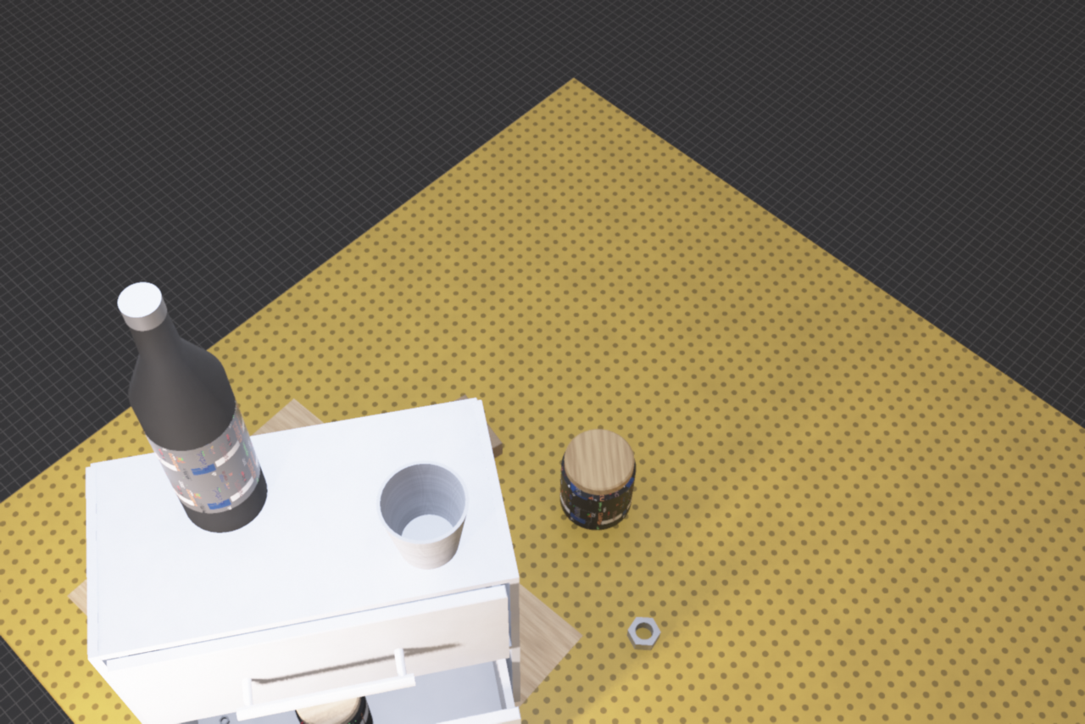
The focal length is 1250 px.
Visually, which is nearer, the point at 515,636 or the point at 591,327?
the point at 515,636

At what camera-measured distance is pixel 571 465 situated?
1422mm

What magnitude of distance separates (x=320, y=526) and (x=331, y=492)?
34 mm

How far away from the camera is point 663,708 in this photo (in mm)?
1376

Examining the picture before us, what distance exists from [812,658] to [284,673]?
0.60 meters

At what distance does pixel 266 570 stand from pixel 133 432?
1.784 feet

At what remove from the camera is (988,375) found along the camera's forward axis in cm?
161.9

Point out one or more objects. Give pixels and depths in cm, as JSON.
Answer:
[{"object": "nut", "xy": [646, 625], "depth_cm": 141.8}]

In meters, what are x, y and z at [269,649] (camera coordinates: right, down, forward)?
(-0.237, 0.249, 1.085)

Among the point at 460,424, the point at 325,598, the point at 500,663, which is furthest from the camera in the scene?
the point at 500,663

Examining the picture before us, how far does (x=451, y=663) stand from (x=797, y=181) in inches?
76.87

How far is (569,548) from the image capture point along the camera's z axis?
4.856ft

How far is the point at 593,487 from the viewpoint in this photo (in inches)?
55.43

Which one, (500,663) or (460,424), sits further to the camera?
(500,663)

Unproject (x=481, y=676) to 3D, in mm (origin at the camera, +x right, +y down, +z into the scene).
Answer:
(-68, 347, 1381)

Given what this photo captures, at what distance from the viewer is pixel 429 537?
1.11 m

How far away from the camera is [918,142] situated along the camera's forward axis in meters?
2.96

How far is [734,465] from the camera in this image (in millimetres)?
1543
